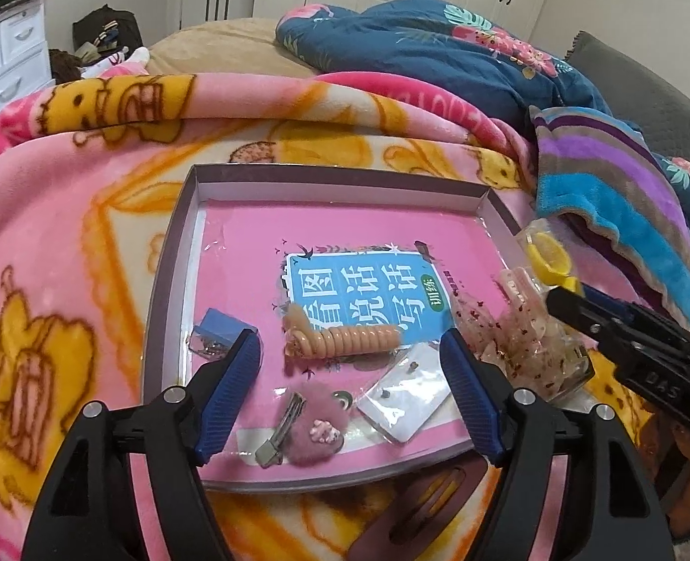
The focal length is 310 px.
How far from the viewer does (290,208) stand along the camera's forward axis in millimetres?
266

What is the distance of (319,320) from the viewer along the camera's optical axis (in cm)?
20.5

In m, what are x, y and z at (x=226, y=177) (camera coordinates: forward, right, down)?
(0.236, -0.101, -0.086)

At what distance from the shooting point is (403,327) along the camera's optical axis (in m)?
0.218

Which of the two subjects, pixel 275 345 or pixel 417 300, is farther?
pixel 417 300

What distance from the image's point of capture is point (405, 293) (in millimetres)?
233

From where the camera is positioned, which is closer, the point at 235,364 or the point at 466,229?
the point at 235,364

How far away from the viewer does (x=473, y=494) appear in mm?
151

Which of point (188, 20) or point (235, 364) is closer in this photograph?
point (235, 364)

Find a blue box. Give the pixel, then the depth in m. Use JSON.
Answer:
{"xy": [221, 327], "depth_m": 0.143}

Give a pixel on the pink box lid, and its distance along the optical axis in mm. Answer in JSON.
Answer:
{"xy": [169, 260], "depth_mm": 174}

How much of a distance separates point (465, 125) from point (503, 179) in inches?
4.22

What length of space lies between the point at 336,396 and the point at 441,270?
15.4 cm

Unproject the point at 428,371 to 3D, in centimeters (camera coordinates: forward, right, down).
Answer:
(18.9, 5.4, 6.0)

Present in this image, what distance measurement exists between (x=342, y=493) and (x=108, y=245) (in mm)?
247

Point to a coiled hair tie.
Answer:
[343,340]

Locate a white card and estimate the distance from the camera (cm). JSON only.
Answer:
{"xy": [406, 401], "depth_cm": 17.6}

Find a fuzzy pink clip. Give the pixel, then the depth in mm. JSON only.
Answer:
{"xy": [310, 431], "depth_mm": 137}

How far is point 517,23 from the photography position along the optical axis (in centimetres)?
165.8

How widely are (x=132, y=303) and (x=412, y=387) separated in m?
0.198

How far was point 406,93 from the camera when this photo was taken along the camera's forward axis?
390mm

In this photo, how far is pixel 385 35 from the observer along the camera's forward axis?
0.436 metres

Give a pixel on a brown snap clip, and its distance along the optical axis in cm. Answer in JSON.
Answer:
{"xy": [412, 513], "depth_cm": 12.8}
